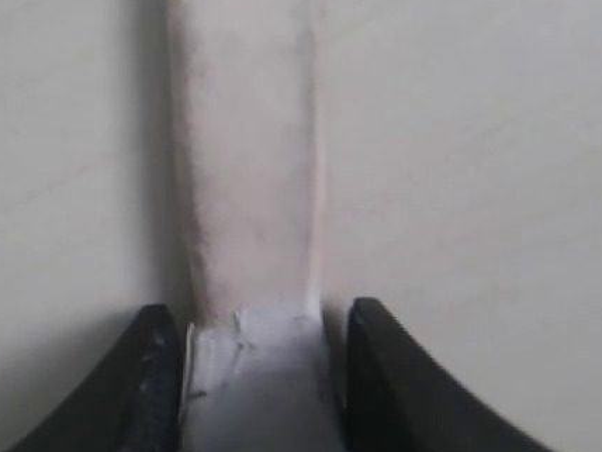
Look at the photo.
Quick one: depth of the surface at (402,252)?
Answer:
around 13.0 centimetres
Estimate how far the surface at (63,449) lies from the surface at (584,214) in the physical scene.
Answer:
around 10.0 centimetres
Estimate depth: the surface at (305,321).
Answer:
around 11.2 centimetres
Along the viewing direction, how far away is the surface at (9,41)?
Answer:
around 11.4 centimetres
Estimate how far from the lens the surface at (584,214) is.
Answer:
around 13.2 centimetres
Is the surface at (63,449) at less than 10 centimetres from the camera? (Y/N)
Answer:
Y
